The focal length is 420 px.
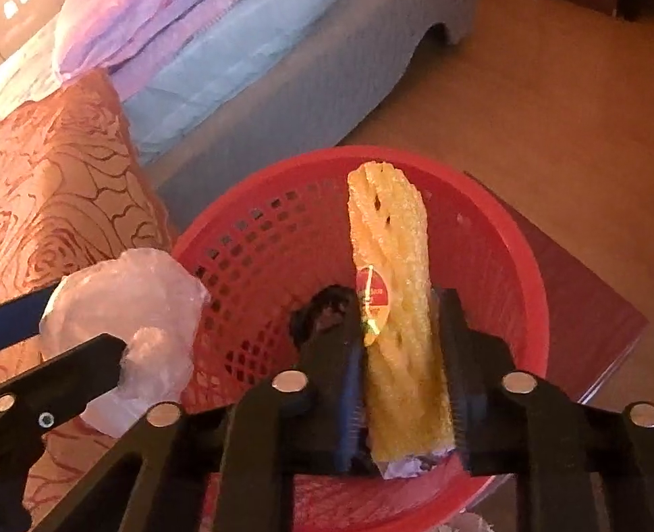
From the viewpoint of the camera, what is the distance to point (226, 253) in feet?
0.827

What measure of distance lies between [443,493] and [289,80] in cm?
83.3

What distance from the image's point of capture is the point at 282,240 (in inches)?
10.41

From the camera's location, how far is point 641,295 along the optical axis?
1.902 feet

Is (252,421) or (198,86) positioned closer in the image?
(252,421)

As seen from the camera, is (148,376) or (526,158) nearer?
(148,376)

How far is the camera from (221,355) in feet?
0.853

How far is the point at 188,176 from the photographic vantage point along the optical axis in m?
0.814

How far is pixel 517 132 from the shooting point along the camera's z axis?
2.800 feet

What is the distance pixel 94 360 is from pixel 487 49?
122.5 centimetres

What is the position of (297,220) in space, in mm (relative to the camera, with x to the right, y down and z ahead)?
(-18, -28, 256)

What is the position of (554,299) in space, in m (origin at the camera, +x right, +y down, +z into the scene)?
(0.190, 0.034, 0.315)

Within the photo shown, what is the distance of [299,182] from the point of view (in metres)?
0.240

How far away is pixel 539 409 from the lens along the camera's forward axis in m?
0.066

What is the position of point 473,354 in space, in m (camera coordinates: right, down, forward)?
(0.031, 0.020, 0.086)

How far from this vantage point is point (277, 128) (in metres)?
0.868

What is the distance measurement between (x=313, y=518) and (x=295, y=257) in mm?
165

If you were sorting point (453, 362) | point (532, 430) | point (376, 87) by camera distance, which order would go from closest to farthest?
point (532, 430) → point (453, 362) → point (376, 87)

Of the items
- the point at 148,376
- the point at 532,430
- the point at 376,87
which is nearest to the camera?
the point at 532,430

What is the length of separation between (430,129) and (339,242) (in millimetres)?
778

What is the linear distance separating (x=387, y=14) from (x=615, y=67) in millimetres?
649

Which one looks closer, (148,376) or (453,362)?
(453,362)

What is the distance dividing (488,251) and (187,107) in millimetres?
794
